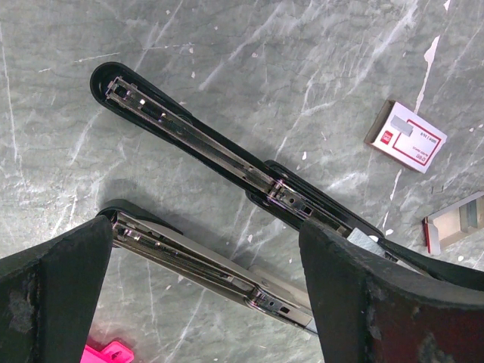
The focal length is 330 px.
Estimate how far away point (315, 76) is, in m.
0.25
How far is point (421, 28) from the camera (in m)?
0.26
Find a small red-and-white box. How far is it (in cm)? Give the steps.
Pixel: (401, 134)
Endpoints: (394, 158), (418, 116)
Span in pixels = √((418 − 394)² + (158 − 116)²) = 48 px
True span ≈ 3.9 cm
Depth = focal length × true span ÷ span in pixels = 330 × 3.9 ÷ 48 = 26.8 cm
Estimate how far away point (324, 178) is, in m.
0.28
